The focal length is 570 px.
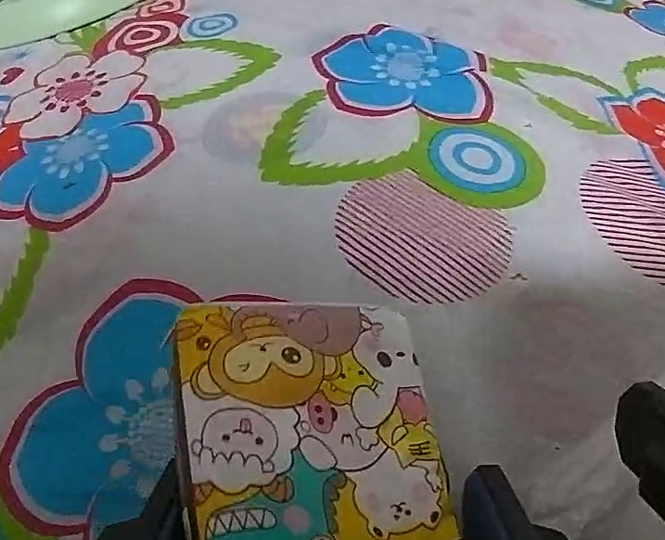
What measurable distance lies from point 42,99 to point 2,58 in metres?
0.076

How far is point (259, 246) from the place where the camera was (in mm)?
172

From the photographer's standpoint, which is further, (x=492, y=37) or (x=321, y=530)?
(x=492, y=37)

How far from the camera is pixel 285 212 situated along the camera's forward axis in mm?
181

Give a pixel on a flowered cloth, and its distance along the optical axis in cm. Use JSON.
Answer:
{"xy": [416, 197], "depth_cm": 18.6}

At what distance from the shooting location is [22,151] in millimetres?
209

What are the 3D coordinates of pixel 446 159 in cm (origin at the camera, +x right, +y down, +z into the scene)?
(4.1, -4.0, 20.0)

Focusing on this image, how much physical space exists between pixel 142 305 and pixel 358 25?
0.187 m

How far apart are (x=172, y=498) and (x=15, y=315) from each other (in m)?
0.096

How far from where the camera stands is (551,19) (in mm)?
287

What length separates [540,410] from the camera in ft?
0.446

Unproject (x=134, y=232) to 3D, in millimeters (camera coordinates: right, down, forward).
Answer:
(-64, -13, 177)

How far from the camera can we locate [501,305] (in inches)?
6.20

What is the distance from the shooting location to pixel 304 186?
19.0 centimetres

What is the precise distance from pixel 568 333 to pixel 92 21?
29.9 centimetres

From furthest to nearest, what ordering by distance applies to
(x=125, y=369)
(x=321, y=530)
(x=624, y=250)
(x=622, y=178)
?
(x=622, y=178) → (x=624, y=250) → (x=125, y=369) → (x=321, y=530)

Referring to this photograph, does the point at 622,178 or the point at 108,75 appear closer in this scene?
the point at 622,178

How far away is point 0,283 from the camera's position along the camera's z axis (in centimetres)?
16.4
